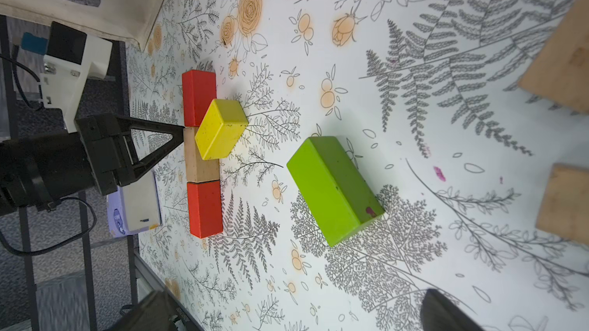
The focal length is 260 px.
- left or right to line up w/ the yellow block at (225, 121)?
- I'm going with left.
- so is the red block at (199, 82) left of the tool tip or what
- yes
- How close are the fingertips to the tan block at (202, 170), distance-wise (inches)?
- It's 9.2 inches.
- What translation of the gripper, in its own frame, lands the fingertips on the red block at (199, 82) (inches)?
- Shift 4.1 inches to the left, 1.0 inches up and 9.2 inches forward.
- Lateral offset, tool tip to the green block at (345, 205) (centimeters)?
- About 3.1 centimeters to the right, I think.
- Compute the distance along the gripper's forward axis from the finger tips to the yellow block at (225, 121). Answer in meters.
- Approx. 0.175 meters.
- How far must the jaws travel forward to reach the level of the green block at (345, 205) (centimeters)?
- Around 6.2 centimeters forward.
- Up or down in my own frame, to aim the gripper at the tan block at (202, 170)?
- For pointing at the tan block at (202, 170), the required vertical shift in the tool frame is down.
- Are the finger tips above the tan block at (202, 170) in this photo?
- No.
